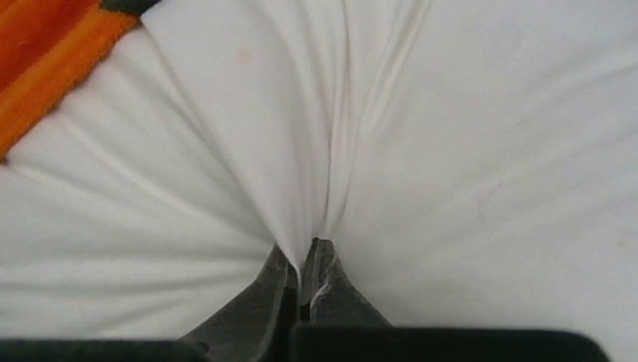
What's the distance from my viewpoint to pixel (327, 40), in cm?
17.6 centimeters

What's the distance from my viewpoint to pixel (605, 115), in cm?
16.8 centimeters

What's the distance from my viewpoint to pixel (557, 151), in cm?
16.8 centimeters

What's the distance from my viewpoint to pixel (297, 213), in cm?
16.0 centimeters

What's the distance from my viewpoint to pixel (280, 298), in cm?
9.7 centimeters

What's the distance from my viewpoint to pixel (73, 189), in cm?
16.0 centimeters

